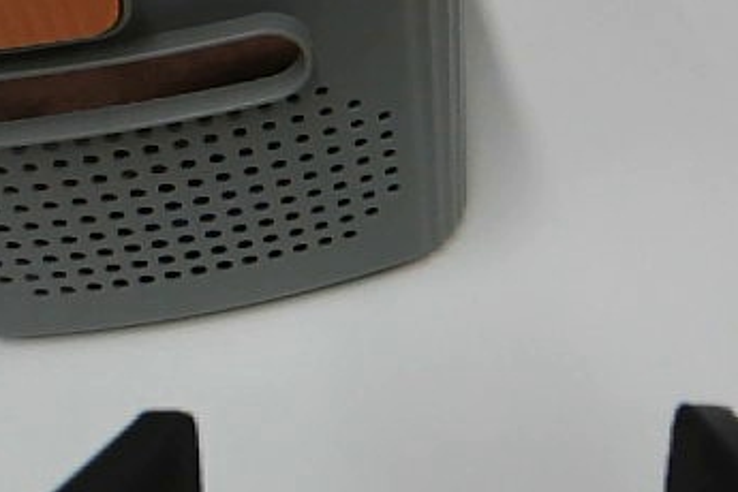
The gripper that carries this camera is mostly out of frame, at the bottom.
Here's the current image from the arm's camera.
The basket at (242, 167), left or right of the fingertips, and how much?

About 64 millimeters left.

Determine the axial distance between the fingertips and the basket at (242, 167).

264 millimeters or so.

